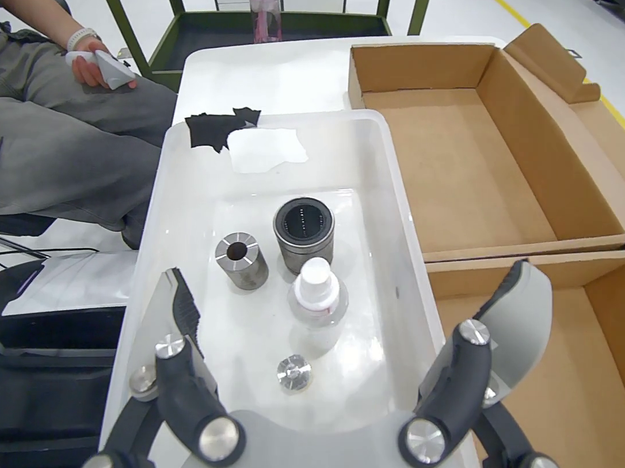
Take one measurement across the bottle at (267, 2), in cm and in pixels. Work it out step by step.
Actual span: about 7.2 cm
Endpoints: (250, 4), (279, 2)
Span in the image = sqrt((279 - 250)^2 + (4 - 2)^2) = 29 px
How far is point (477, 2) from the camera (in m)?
2.041
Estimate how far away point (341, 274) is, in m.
0.288
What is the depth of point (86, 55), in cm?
46.0
